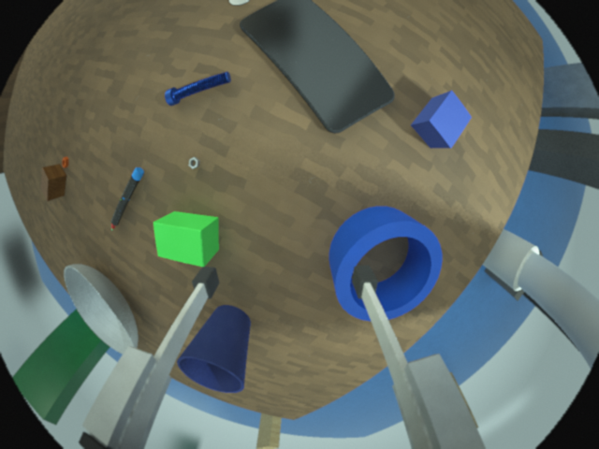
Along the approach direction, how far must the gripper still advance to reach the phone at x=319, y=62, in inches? The phone at x=319, y=62 is 2.9 in ahead.
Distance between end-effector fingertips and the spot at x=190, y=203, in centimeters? 13.3 cm from the fingertips.
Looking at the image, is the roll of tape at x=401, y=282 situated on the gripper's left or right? right
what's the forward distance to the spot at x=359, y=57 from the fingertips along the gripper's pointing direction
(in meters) Roughly 0.072 m.
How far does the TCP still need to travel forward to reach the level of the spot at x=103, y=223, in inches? Estimated 3.4 in.
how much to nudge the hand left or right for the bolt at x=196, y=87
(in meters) 0.083 m left, roughly.
